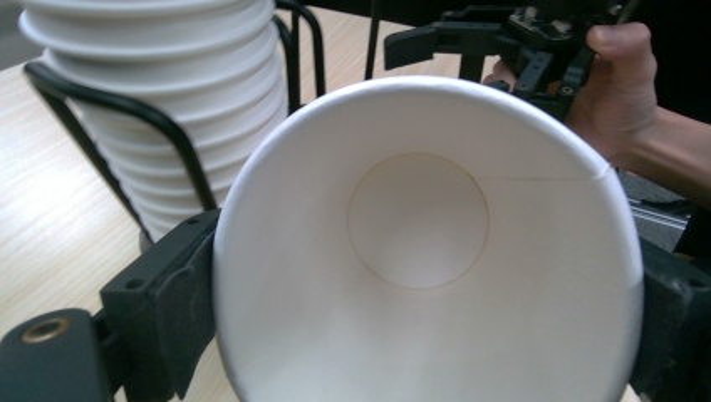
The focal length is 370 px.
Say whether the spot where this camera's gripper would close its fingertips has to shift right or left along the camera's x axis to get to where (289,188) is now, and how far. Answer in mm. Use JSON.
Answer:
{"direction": "left", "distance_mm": 24}

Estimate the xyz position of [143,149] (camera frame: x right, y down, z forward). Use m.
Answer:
(-0.083, -0.020, 0.141)

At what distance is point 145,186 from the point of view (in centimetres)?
15.8

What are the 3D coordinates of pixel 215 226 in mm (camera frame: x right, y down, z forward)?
(-32, 6, 82)

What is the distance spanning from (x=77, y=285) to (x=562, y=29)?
1.099 feet

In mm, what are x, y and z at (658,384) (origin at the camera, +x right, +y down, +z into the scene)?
(53, 32, 64)

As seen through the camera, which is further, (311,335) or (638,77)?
(638,77)

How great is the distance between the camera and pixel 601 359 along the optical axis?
7.0 centimetres

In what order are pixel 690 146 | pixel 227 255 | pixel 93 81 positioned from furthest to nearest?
pixel 690 146
pixel 93 81
pixel 227 255

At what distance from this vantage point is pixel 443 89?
0.205 ft

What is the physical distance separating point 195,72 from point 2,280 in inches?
7.78

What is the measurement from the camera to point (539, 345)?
8.1 cm

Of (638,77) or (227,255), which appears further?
(638,77)

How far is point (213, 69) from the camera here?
12.9 centimetres

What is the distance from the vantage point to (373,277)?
10.7cm

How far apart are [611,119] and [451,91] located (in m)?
0.252

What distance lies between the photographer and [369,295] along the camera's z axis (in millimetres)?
103

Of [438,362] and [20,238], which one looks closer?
[438,362]

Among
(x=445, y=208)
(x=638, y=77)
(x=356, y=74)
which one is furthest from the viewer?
(x=356, y=74)

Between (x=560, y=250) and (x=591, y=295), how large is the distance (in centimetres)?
1.0

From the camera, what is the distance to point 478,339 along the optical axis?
0.299 ft

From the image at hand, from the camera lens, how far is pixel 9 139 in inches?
11.89

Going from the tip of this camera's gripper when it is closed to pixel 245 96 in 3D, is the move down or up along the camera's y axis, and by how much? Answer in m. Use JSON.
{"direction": "up", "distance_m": 0.049}

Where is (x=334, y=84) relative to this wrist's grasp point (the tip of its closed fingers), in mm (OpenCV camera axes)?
(-33, -136, 288)

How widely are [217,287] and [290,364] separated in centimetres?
2.6

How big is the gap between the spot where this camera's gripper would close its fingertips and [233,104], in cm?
7.8
